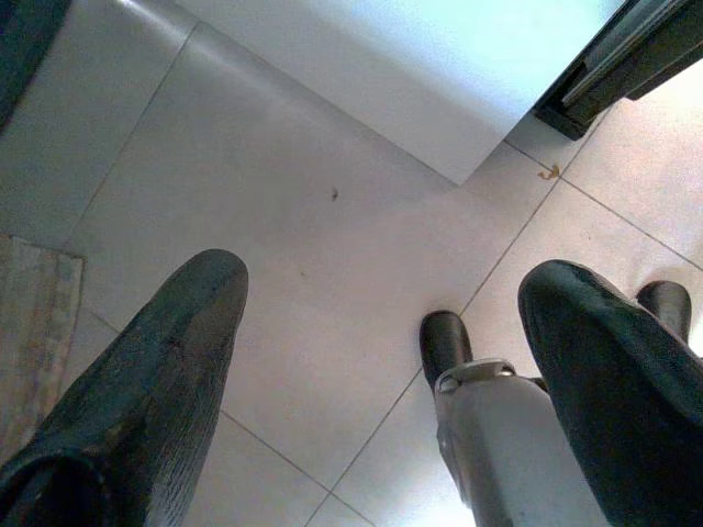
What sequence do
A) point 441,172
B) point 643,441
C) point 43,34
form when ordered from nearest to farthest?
point 643,441, point 441,172, point 43,34

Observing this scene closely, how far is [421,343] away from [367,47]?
403 mm

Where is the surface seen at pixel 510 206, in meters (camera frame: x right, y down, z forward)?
(0.213, -0.076, 0.610)

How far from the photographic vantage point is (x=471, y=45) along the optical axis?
0.25 meters

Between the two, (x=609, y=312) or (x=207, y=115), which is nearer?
(x=609, y=312)

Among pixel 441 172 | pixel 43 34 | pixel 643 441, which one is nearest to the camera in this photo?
pixel 643 441

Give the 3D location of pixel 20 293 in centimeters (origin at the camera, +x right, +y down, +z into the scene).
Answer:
(-52.1, 4.8, 69.3)

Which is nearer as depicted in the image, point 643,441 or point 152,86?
point 643,441

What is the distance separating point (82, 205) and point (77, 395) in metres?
0.75

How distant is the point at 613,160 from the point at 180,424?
66.8 cm

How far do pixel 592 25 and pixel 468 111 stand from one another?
0.490 feet

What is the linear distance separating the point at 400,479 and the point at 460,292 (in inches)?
10.98

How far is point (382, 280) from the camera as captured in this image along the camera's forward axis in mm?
631

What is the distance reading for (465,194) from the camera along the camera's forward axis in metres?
0.61

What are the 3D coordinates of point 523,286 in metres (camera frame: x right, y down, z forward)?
(0.039, 0.005, 0.103)

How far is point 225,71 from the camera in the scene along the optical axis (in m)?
0.66

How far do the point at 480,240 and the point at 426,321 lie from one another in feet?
0.44

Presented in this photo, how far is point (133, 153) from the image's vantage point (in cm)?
68.2

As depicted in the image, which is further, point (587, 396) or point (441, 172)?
point (441, 172)

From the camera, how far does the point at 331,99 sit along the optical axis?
0.61m

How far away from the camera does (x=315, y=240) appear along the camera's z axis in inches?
25.25

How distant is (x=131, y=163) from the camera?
2.240ft

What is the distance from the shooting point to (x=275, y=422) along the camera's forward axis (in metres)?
0.65
